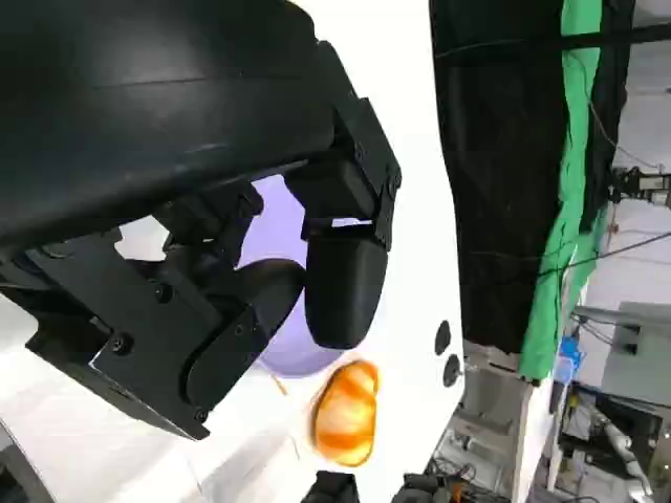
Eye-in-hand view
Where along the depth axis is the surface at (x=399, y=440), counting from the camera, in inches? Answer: ~21.8 in
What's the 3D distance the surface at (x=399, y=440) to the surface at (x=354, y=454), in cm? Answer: ~19.5 cm
